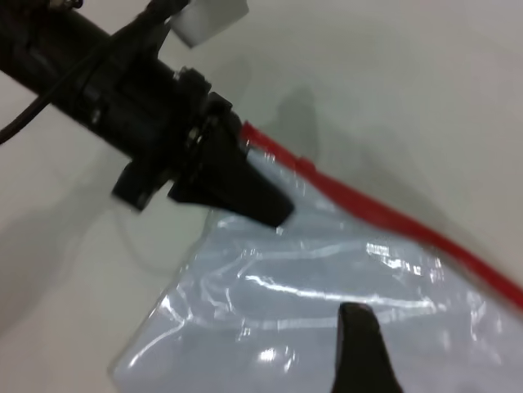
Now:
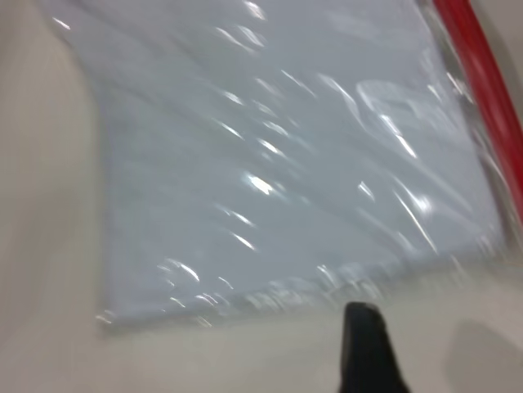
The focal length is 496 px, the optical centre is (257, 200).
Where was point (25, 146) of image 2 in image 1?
[87, 349]
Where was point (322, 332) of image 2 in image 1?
out of view
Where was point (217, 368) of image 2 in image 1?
out of view
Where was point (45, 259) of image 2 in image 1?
out of view
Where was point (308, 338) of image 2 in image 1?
out of view
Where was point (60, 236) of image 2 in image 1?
out of view
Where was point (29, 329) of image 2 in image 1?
out of view
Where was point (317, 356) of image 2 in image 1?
out of view
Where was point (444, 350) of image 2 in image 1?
out of view
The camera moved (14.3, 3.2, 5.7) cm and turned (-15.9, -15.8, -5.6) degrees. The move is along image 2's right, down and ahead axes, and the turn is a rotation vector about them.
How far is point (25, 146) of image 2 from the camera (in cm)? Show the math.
Same point in image 1: (87, 349)
Lens distortion: small
Corrected for the turn = (87, 349) rotated by (15.9, 15.8, 5.6) degrees = (228, 193)
Disparity in x = 228 − 25 = 203 px
Pixels from centre = 228 − 257 = -29 px
Depth = (focal length × move right − pixels from centre × move ahead) ÷ disparity = (496 × 14.3 − (-29) × 5.7) ÷ 203 = (7092.8 − (-165.3)) ÷ 203 = 7258.1 ÷ 203 = 35.8 cm
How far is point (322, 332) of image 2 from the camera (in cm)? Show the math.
Same point in image 1: out of view, so can't triangulate
Depth by eye ≈ 19.3 cm
